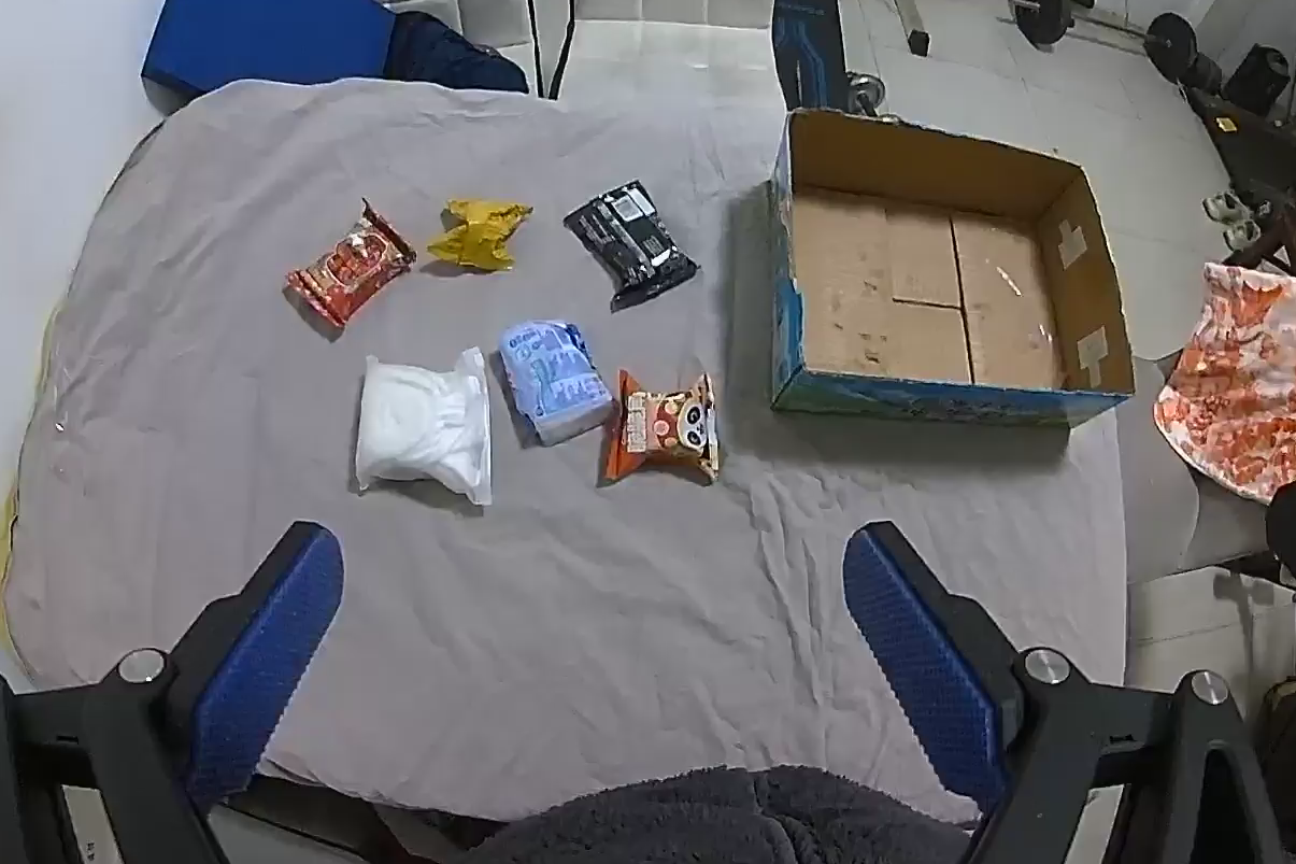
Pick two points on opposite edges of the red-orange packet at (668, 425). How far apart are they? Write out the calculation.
True size ≈ 8.2 cm
Edges: (615, 425), (717, 426)
Size in the image = sqrt((717 - 615)^2 + (426 - 425)^2) = 102 px
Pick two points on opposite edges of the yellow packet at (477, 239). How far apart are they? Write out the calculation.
True size ≈ 6.4 cm
Edges: (471, 267), (486, 200)
Size in the image = sqrt((486 - 471)^2 + (267 - 200)^2) = 69 px
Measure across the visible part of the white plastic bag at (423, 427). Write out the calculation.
True size ≈ 10.5 cm
Edges: (359, 429), (488, 426)
Size in the image = sqrt((488 - 359)^2 + (429 - 426)^2) = 129 px
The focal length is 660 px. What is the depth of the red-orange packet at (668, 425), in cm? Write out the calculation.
Depth = focal length * true size / size in the image = 660 * 8.2 / 102 = 53.1 cm
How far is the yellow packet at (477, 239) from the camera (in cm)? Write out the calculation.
Depth = focal length * true size / size in the image = 660 * 6.4 / 69 = 61.2 cm
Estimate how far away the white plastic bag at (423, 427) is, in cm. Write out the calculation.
Depth = focal length * true size / size in the image = 660 * 10.5 / 129 = 53.7 cm
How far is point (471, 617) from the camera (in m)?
0.481
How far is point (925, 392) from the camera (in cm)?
47.6
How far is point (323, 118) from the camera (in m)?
0.692
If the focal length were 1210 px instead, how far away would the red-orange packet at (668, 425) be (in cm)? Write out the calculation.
Depth = focal length * true size / size in the image = 1210 * 8.2 / 102 = 97.3 cm
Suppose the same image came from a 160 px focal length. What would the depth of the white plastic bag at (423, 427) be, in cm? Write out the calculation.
Depth = focal length * true size / size in the image = 160 * 10.5 / 129 = 13.0 cm
